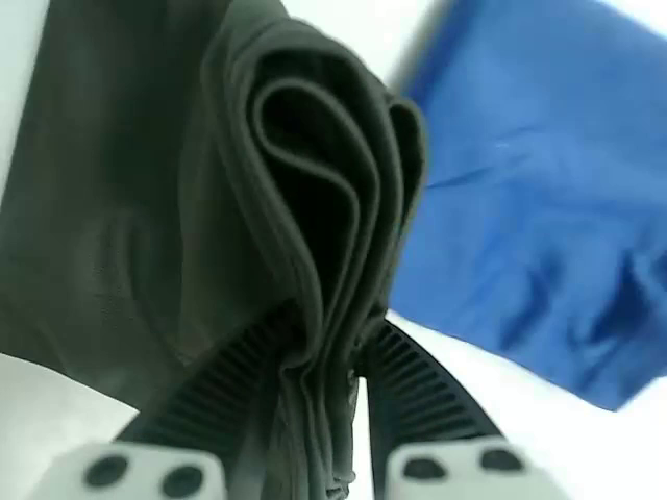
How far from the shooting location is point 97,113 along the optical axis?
0.175 m

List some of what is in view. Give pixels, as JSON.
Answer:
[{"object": "black shirt", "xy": [313, 198]}]

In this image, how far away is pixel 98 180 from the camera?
182 mm

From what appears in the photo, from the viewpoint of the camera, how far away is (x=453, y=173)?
17.8 centimetres

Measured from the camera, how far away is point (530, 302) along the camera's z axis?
7.98 inches

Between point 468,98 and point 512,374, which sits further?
point 512,374

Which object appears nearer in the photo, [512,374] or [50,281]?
[50,281]

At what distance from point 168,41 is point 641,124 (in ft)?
0.593

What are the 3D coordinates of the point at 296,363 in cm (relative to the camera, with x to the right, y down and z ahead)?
(-1.1, 2.7, 11.3)

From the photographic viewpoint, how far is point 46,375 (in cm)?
21.0

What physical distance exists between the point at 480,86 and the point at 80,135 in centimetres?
15.1

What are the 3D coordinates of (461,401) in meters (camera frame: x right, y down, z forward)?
(0.023, 0.030, 0.093)

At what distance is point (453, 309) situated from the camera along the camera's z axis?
0.644 feet

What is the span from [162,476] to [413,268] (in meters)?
0.129

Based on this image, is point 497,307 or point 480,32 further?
point 497,307

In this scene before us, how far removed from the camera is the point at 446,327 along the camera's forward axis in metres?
0.200

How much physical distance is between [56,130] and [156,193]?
44 mm

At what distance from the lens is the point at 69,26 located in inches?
6.64
